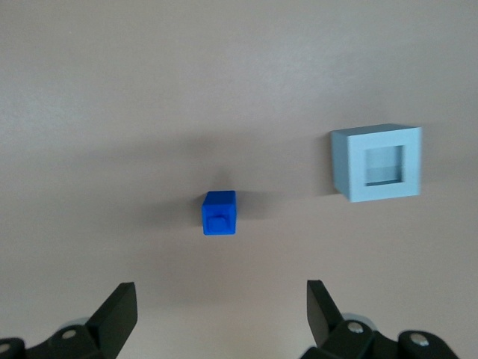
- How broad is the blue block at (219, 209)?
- 4.7 centimeters.
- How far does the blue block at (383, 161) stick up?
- 7.7 centimeters.
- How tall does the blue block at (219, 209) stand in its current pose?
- 7.2 centimeters.
